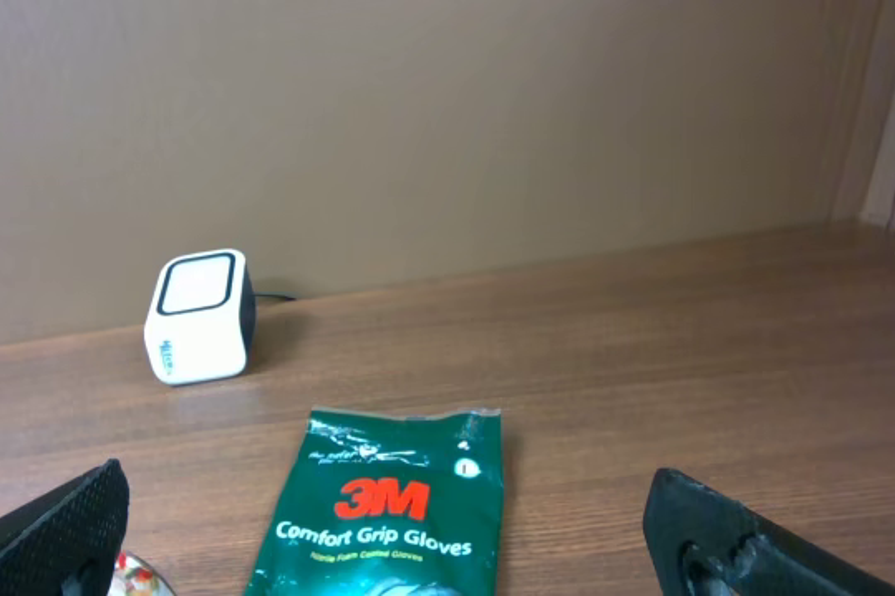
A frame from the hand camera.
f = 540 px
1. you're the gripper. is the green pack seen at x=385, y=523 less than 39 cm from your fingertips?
yes
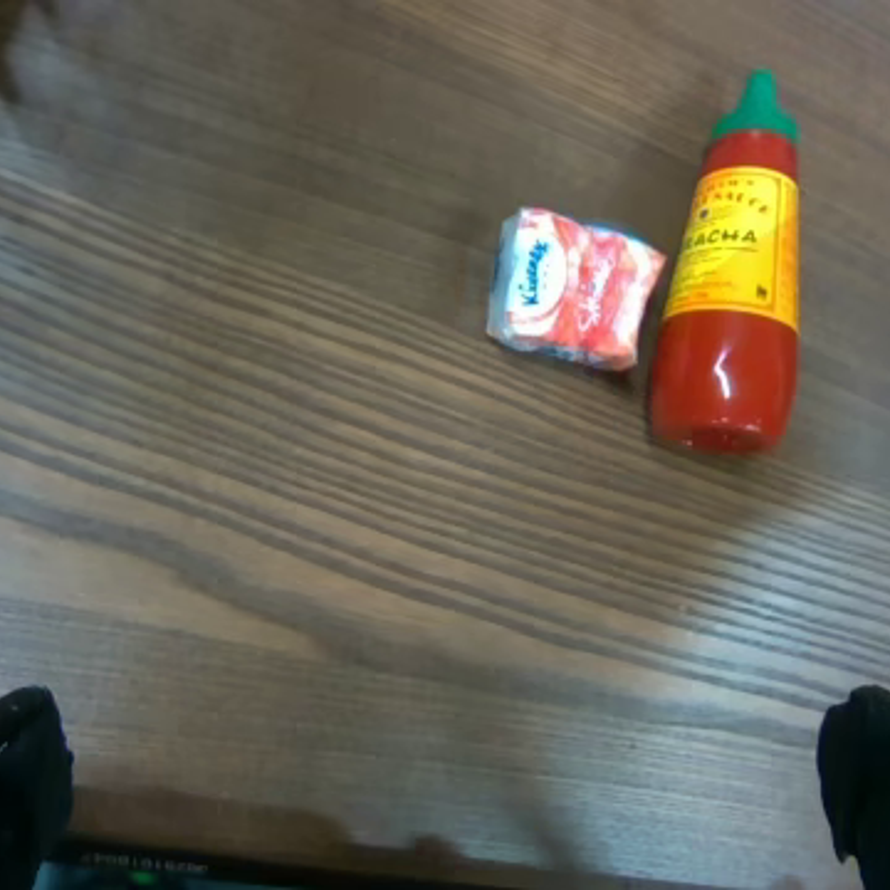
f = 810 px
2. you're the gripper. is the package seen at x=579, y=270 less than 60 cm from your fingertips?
yes
